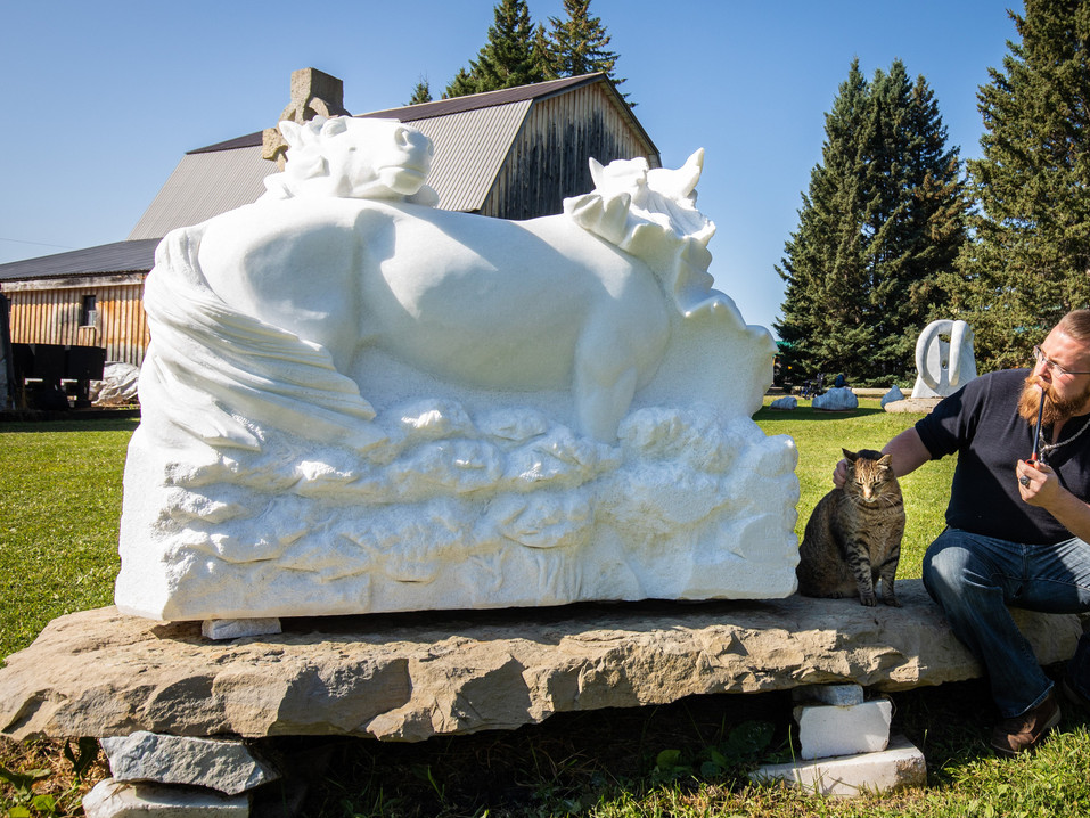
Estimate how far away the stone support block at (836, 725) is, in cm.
259.4
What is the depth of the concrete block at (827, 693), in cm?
259.4
